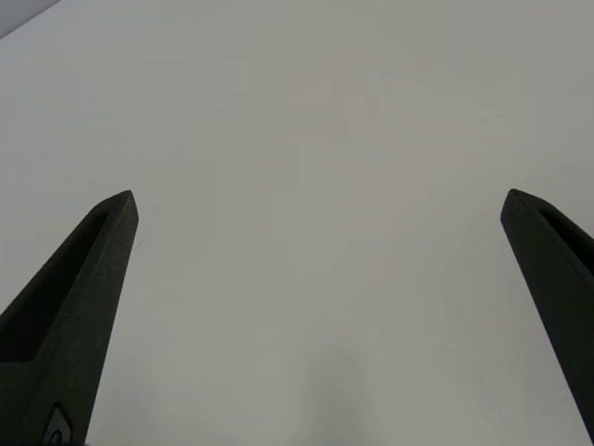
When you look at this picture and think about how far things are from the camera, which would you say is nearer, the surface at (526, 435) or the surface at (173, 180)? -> the surface at (526, 435)
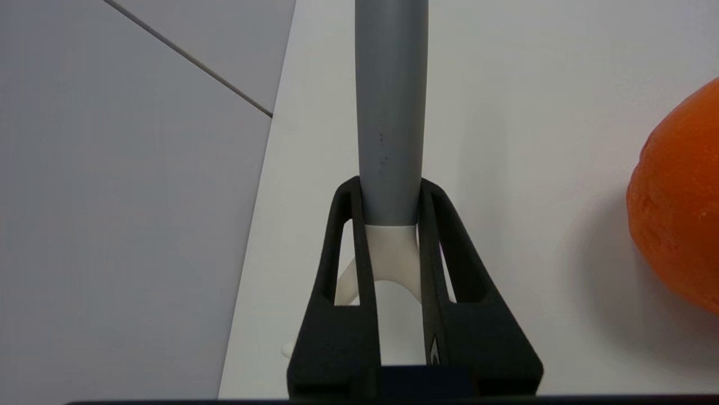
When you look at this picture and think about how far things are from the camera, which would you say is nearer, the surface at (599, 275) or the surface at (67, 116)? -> the surface at (599, 275)
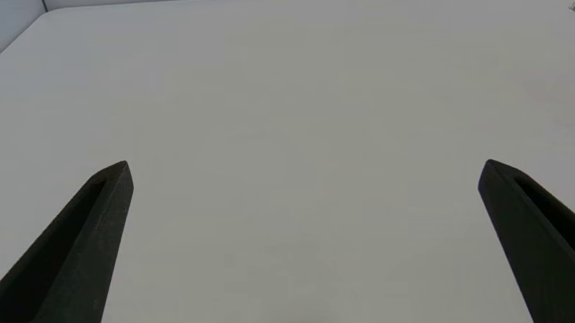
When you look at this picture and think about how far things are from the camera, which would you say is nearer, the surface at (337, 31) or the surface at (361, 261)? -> the surface at (361, 261)
